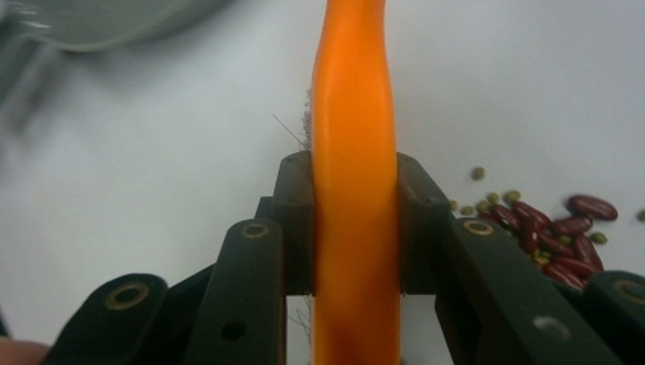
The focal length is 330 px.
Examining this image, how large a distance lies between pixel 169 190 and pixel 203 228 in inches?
1.23

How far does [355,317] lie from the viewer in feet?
0.272

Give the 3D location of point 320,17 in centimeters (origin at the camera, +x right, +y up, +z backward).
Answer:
(0.0, 8.6, -17.0)

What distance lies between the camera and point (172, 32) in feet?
0.645

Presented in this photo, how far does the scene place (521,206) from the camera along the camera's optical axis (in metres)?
0.135

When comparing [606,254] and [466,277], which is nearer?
[466,277]

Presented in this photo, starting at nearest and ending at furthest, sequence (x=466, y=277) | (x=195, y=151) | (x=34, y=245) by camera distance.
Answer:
(x=466, y=277)
(x=195, y=151)
(x=34, y=245)

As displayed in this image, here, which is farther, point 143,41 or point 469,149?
point 143,41

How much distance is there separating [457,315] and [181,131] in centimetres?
17.1

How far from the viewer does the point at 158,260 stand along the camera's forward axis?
18.5cm

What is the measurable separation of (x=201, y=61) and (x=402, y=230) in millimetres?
161

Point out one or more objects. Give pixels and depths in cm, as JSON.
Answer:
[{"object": "orange handle", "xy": [353, 92], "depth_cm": 7.7}]

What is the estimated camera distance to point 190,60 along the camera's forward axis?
0.628ft

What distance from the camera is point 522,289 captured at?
0.055 meters

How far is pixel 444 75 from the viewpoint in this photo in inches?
5.91

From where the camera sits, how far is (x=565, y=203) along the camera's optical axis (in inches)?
5.20

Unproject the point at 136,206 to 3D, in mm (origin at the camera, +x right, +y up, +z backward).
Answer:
(-109, -13, -193)

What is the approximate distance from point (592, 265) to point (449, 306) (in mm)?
92
